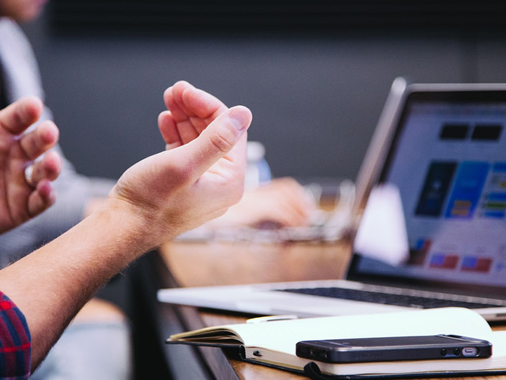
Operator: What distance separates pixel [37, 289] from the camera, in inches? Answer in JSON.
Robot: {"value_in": 34.0}
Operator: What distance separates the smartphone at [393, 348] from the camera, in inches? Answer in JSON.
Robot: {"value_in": 31.1}
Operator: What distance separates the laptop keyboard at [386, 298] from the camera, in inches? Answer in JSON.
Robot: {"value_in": 40.9}
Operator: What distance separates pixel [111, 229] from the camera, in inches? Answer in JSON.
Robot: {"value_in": 35.3}
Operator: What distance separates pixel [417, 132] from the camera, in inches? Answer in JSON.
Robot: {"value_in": 46.3}
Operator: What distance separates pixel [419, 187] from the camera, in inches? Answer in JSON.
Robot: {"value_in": 45.0}
